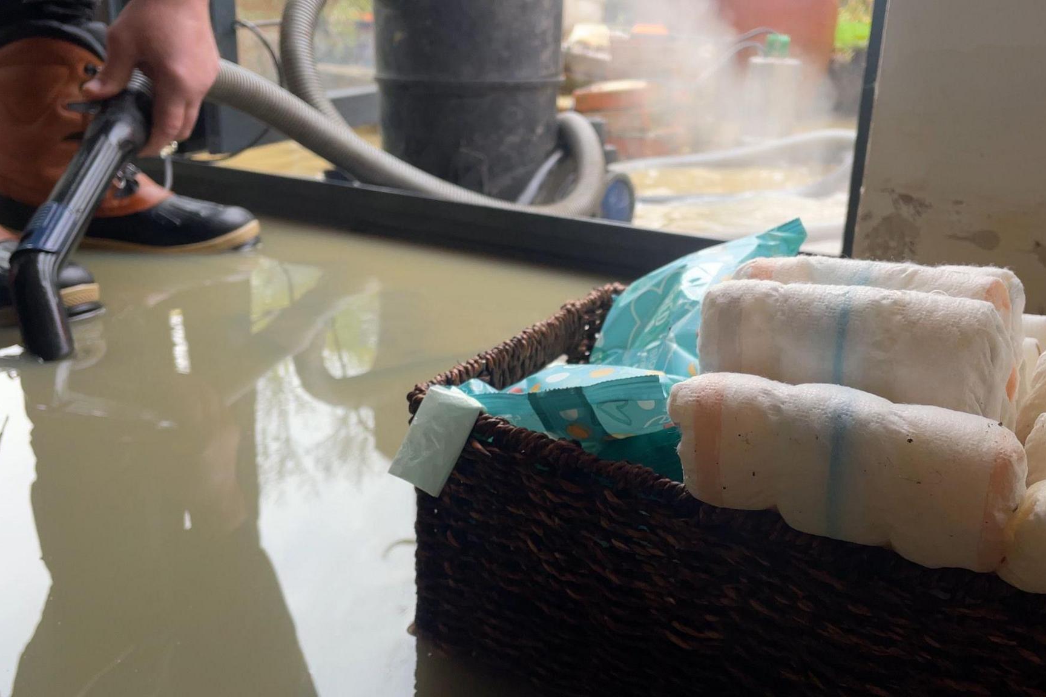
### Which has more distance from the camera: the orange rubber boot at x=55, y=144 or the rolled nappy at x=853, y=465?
The orange rubber boot.

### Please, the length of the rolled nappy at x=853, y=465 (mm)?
171 millimetres.

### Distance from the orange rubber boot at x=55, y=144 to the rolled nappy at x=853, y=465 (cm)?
125.0 centimetres.

